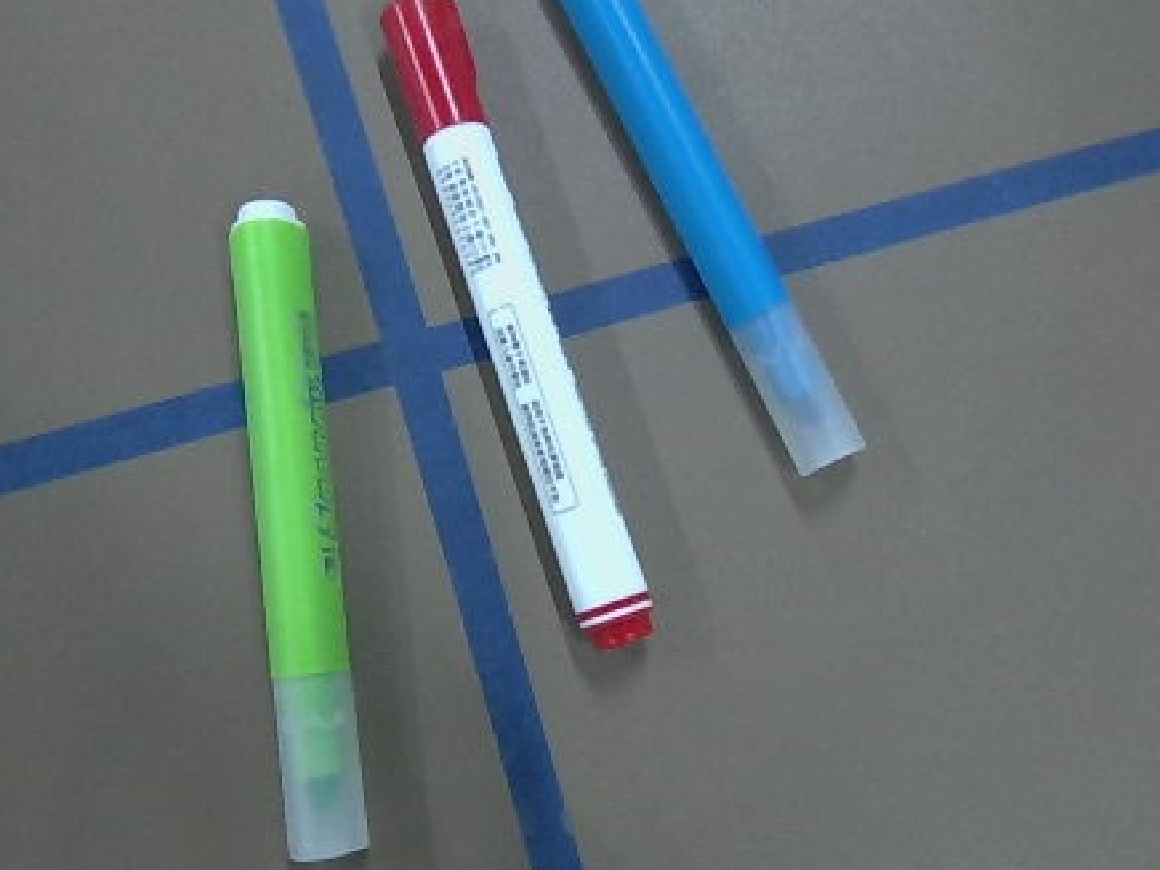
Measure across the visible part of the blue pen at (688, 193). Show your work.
Physical size ~ 1.4 cm
Edges: (665, 206), (725, 175)
Size in pixels = sqrt((725 - 665)**2 + (206 - 175)**2) = 68 px
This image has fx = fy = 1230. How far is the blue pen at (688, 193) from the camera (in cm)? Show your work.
Distance from the camera = focal length * physical size / size in pixels = 1230 * 1.4 / 68 = 25.3 cm
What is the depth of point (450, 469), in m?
0.261
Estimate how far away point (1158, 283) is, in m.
0.280
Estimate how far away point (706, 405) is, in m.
0.267
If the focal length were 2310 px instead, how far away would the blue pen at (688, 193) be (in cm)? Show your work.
Distance from the camera = focal length * physical size / size in pixels = 2310 * 1.4 / 68 = 47.6 cm
